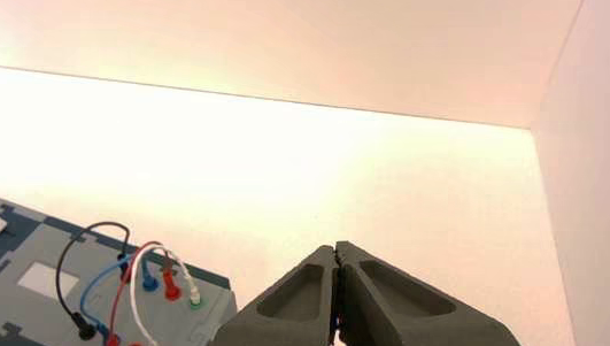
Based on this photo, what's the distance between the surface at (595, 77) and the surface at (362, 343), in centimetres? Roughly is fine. 53 centimetres
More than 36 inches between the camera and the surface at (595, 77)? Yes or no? no
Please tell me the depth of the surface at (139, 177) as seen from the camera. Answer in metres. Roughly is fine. 0.64 metres
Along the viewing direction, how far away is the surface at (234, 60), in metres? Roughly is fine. 0.72 metres
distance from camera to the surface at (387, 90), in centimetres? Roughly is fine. 70 centimetres
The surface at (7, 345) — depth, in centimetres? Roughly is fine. 39 centimetres
